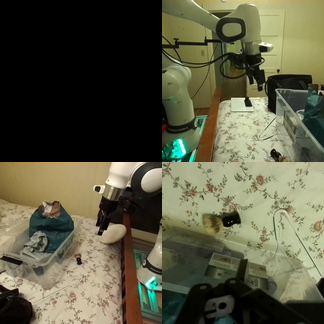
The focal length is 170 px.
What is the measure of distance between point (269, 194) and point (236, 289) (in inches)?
15.98

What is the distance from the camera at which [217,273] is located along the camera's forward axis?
1.281ft

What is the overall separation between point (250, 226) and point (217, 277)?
20.8cm

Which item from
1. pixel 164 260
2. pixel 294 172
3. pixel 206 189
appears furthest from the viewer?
pixel 206 189

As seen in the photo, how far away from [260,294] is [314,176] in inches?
17.48

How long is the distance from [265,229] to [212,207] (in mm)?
176

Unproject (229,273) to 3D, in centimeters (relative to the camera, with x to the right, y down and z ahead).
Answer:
(-3.0, 7.4, 39.9)

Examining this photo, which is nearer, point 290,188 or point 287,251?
point 290,188

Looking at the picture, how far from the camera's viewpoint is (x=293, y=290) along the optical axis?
61.5 centimetres

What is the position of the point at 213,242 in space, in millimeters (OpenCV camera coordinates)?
(-89, -2, 525)

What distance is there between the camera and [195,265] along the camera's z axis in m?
0.403

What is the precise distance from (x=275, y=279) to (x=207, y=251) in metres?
0.303

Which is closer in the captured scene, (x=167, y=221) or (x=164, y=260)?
(x=164, y=260)

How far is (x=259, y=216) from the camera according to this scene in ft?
1.650

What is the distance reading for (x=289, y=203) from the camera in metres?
0.479

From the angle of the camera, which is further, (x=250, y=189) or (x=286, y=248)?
(x=286, y=248)

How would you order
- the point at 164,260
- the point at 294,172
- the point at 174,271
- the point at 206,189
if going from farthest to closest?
the point at 206,189 → the point at 294,172 → the point at 164,260 → the point at 174,271

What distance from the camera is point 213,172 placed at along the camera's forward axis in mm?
448

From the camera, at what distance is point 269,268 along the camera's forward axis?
606 mm

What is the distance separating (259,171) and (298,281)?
38.1 centimetres

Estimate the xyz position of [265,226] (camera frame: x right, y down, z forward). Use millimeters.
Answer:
(73, -53, 517)

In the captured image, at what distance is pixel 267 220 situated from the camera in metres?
0.508

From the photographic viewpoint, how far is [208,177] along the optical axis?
45.6cm
